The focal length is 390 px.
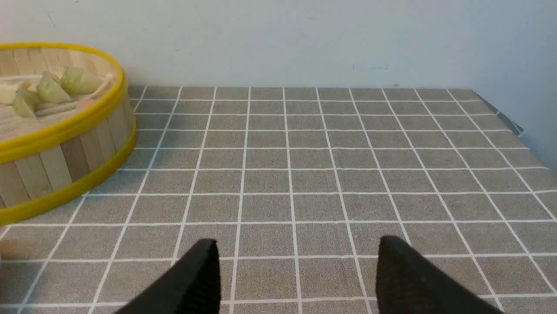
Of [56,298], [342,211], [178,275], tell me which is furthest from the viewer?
[342,211]

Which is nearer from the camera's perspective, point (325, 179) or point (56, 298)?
point (56, 298)

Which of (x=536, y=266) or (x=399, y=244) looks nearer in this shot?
(x=399, y=244)

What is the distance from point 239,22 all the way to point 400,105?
0.242 m

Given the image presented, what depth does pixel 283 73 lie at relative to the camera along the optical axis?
56.9cm

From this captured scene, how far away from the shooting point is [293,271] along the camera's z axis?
0.300 meters

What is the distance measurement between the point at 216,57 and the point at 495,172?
0.377 metres

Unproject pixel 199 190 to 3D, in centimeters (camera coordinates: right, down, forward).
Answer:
(-8.3, 2.5, 37.6)

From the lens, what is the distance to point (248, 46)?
54.1cm

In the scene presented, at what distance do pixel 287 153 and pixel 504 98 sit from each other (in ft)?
1.263

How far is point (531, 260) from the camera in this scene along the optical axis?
317 millimetres

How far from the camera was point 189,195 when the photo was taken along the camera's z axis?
0.369 metres

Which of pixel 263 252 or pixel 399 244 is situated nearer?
pixel 399 244

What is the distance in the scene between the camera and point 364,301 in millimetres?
280

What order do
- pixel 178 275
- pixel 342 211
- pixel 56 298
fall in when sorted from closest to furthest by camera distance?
pixel 178 275, pixel 56 298, pixel 342 211

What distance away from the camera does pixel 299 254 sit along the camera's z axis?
0.314 metres

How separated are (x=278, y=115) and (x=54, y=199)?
0.265m

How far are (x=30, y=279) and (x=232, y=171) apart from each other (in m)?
0.189

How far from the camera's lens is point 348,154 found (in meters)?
0.435

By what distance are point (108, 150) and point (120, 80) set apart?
0.240 feet

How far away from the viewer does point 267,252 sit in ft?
1.030

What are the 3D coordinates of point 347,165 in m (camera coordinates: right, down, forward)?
(0.064, 0.001, 0.419)

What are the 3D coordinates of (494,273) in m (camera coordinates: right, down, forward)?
(0.159, 0.084, 0.305)
